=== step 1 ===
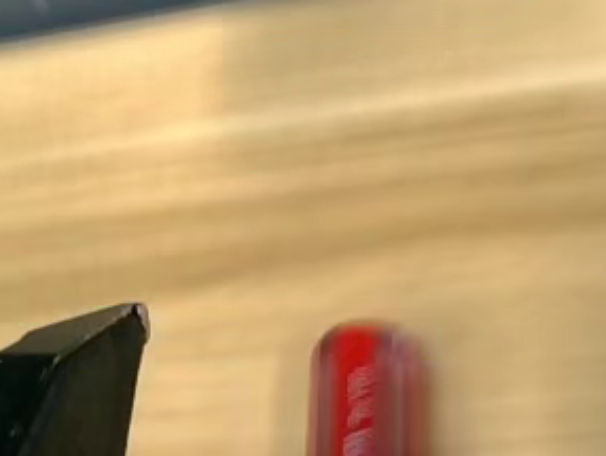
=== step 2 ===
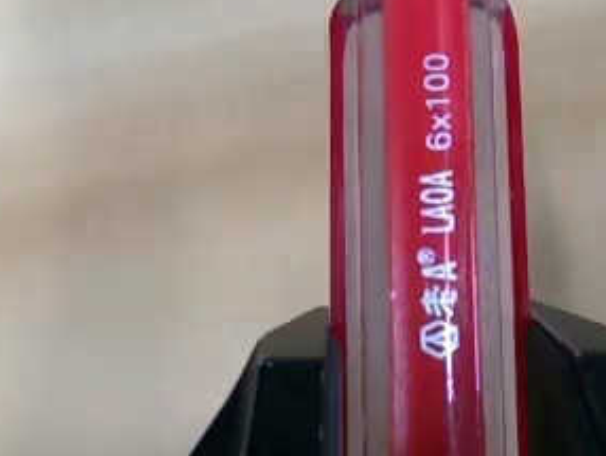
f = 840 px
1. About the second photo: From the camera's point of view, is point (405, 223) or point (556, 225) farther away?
Point (556, 225).
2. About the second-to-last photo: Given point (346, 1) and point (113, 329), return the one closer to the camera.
Point (113, 329).
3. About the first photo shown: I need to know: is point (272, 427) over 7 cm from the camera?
Yes.
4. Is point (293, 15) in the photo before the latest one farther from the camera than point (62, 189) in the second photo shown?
Yes.
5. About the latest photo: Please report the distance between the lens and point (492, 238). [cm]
8.9 cm.
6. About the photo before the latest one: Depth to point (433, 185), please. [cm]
20.9 cm.
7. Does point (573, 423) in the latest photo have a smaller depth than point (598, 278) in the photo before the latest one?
Yes.
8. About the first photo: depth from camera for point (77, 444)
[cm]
8.1 cm.
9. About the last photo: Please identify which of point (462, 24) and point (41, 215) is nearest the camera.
Point (462, 24).
